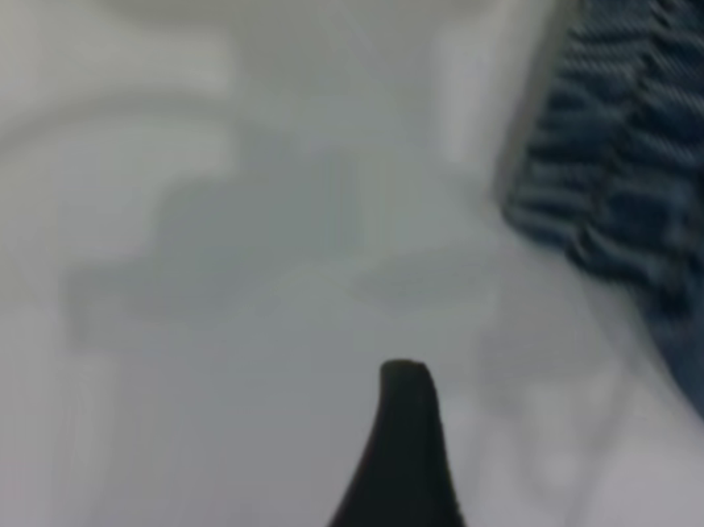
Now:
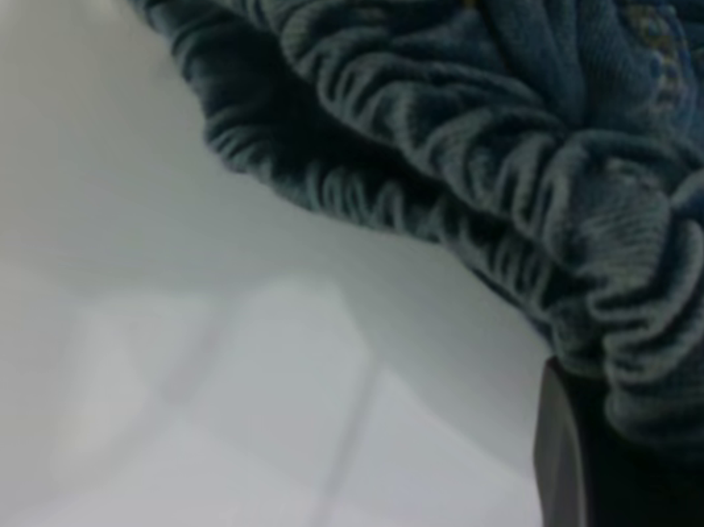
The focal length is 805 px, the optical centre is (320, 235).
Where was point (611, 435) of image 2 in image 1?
on the gripper
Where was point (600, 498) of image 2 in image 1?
on the gripper
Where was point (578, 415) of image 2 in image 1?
on the gripper
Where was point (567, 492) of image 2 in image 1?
on the gripper
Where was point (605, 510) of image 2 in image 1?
on the gripper
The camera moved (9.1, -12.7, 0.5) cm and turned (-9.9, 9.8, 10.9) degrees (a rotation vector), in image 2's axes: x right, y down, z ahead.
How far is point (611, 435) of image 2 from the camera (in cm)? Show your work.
Match in image 1: it moves with the camera, so can't triangulate
Depth: about 10.3 cm
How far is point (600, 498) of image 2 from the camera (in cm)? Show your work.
Match in image 1: it moves with the camera, so can't triangulate
Depth: about 8.9 cm
